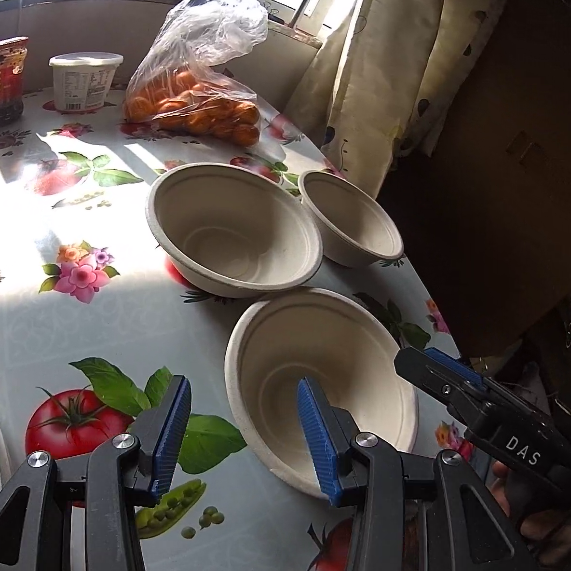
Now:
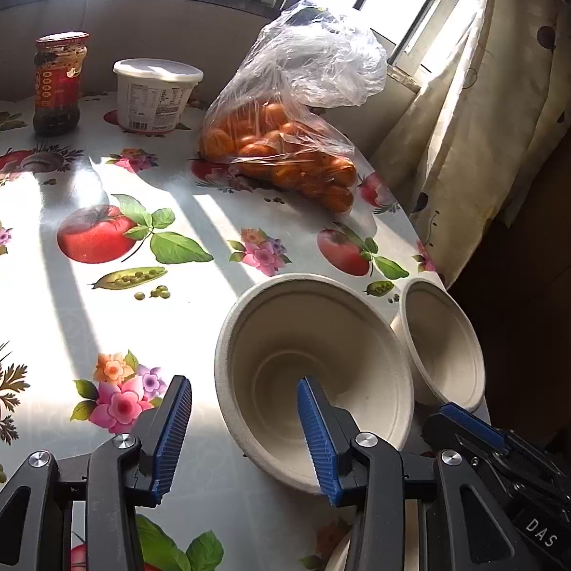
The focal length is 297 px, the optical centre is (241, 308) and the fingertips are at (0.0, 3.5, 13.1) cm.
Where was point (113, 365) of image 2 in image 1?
[71, 250]
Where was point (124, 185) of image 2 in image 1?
[67, 146]
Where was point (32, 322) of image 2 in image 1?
[5, 238]
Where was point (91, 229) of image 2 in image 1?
[46, 175]
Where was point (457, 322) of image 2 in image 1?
[365, 204]
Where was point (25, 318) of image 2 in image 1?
out of view
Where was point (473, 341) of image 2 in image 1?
[385, 218]
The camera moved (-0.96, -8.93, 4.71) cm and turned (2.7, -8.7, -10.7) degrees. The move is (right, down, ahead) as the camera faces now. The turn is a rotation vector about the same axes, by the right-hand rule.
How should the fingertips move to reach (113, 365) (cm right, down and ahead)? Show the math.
In image 1: (71, 250)
Lens distortion: too large to triangulate
Depth: about 16.9 cm
Right of the camera: about -7.9 cm
Down from the camera: about 3.5 cm
Offset = (right, down, depth) - fingertips = (-7.9, 3.5, 16.9) - (0.0, 3.5, 13.1) = (-7.9, 0.0, 3.8) cm
Between the fingers? no
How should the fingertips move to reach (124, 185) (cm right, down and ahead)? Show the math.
In image 1: (67, 146)
Lens distortion: too large to triangulate
Depth: about 25.7 cm
Right of the camera: about -11.5 cm
Down from the camera: about -12.1 cm
Offset = (right, down, depth) - fingertips = (-11.5, -12.1, 25.7) - (0.0, 3.5, 13.1) = (-11.5, -15.6, 12.6) cm
Between the fingers? no
